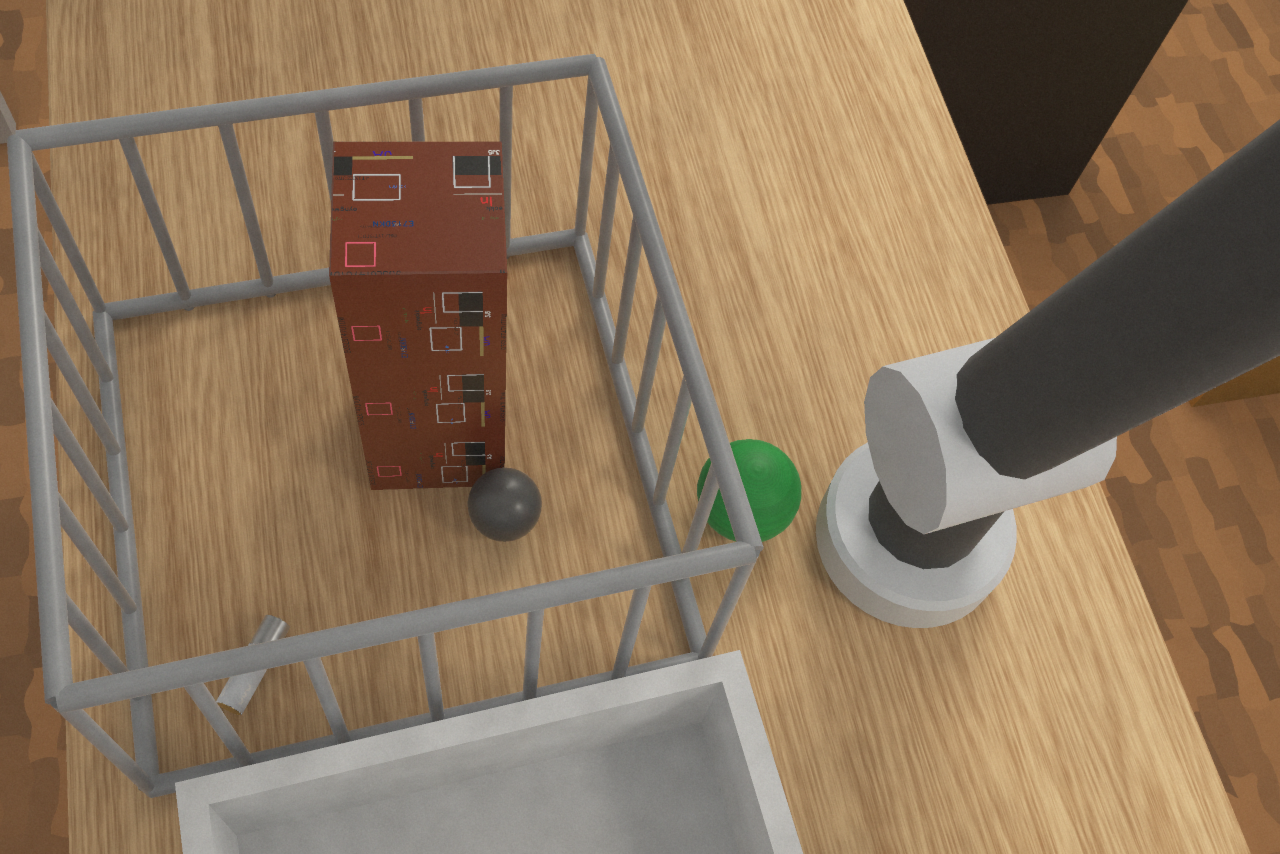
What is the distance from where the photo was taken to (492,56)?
34.89 inches

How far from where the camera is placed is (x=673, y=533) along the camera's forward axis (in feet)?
2.384

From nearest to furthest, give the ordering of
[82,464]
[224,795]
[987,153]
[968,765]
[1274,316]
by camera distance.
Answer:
[1274,316]
[224,795]
[82,464]
[968,765]
[987,153]

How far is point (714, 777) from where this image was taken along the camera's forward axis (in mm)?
676

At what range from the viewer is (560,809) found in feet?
2.168

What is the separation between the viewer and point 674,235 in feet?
2.732

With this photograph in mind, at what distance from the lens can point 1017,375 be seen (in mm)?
529

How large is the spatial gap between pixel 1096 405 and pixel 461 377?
288 millimetres

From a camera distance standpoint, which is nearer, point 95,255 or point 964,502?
point 964,502

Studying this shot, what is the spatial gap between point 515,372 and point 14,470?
3.705 feet

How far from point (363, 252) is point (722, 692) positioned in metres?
0.261

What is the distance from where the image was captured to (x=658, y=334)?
0.658m

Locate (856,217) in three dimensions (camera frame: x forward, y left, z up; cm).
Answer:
(85.3, -13.9, 13.4)

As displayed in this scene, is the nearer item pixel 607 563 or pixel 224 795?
pixel 224 795

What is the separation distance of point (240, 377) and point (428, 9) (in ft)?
0.993

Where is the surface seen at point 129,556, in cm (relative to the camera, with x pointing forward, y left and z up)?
(69.1, 26.5, -6.7)

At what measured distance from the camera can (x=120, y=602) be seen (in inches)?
26.03
